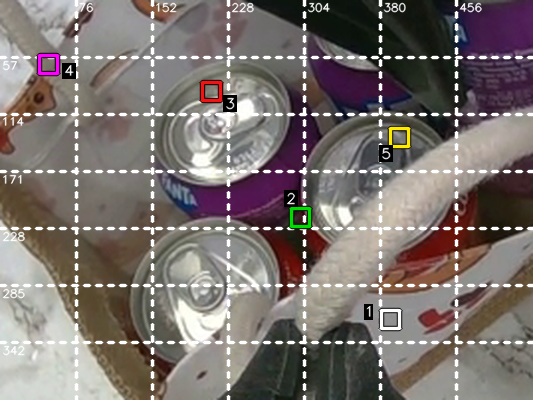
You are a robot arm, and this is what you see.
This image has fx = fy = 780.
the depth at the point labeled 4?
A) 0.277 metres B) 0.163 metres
A
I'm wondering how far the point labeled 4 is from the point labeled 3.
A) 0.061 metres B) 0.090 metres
A
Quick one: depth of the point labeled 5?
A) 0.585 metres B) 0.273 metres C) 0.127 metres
B
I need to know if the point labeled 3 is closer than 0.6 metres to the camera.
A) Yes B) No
A
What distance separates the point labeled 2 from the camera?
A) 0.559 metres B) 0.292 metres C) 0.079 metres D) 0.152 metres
B
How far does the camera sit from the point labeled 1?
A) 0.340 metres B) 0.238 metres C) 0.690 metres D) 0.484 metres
B
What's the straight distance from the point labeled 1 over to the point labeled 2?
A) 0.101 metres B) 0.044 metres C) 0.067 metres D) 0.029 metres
C
